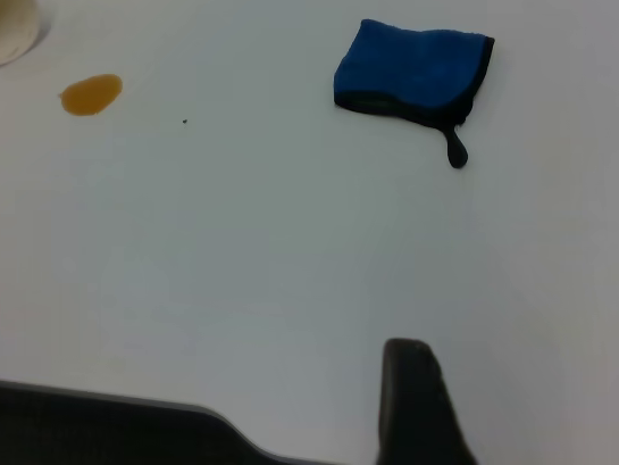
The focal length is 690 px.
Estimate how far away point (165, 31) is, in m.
0.67
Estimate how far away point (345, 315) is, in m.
0.50
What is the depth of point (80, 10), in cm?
68.8
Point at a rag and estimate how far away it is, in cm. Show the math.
Location: (410, 73)
Opposite edges: (336, 70), (472, 102)
Size in pixels = sqrt((472 - 336)^2 + (102 - 70)^2) = 140 px
Real size: about 11.8 cm
Distance = focal length * real size / size in pixels = 690 * 11.8 / 140 = 58.2 cm
